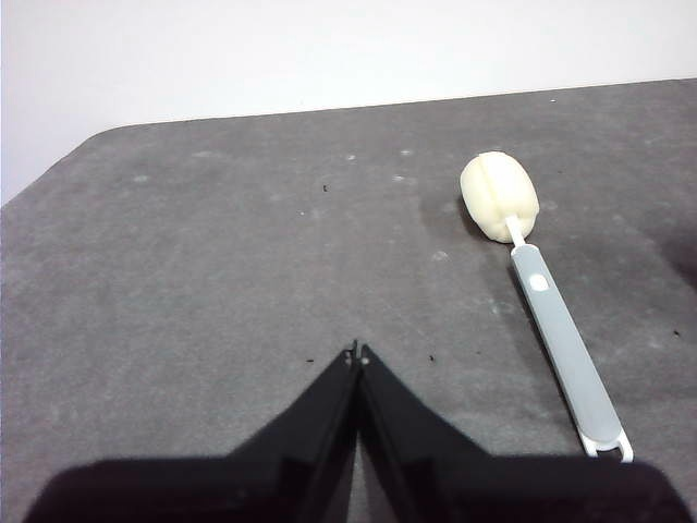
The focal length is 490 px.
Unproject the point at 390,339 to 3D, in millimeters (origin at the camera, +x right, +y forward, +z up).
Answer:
(21, 306, -48)

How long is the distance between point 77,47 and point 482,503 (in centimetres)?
78.7

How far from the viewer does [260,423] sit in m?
0.26

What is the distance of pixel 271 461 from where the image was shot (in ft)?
0.19

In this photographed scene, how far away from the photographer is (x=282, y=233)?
428 mm

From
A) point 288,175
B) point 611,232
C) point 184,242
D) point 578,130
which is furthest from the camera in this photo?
point 578,130

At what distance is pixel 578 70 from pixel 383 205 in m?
0.43

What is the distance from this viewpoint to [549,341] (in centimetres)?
27.6

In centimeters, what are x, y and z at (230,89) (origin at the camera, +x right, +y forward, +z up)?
(-17.7, 69.9, 24.3)

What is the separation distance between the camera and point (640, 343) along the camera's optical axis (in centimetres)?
28.8

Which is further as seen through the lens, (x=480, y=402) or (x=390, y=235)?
(x=390, y=235)

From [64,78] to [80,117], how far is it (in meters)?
0.05

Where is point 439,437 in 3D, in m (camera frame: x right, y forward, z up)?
(0.014, 0.084, -0.030)

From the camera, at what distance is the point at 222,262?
39.6cm

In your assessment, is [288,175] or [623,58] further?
[623,58]

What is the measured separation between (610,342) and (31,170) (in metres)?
0.80

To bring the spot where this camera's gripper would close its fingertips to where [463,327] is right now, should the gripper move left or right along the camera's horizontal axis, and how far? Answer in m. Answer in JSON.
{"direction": "right", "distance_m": 0.067}

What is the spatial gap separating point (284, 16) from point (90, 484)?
689mm

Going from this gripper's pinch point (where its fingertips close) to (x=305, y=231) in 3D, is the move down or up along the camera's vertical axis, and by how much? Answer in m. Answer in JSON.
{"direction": "up", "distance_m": 0.054}

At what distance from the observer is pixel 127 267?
15.69 inches

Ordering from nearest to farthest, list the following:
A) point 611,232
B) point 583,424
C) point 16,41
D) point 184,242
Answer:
point 583,424
point 611,232
point 184,242
point 16,41

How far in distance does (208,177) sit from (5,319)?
0.831ft

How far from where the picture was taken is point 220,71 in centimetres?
68.4

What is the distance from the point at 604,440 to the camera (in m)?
0.23

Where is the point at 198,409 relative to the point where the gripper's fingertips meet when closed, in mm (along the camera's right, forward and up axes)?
(-86, 138, -53)

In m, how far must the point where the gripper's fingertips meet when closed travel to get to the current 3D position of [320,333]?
0.18

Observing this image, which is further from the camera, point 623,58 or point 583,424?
point 623,58
